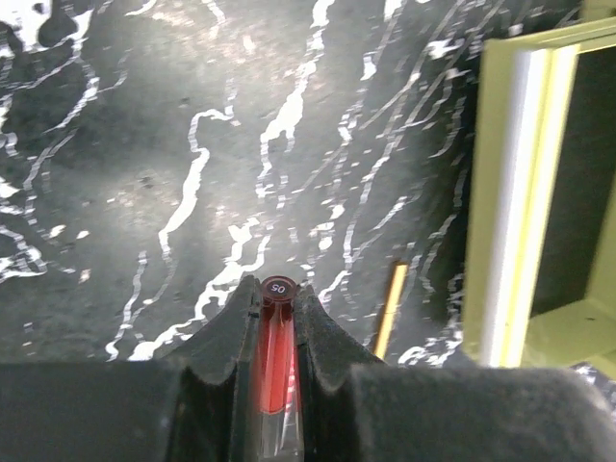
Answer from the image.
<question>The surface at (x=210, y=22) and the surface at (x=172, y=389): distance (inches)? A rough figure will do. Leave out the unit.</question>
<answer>7</answer>
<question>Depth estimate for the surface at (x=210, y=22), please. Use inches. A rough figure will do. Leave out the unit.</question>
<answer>7</answer>
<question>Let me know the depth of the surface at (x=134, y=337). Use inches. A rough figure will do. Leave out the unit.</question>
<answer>9</answer>
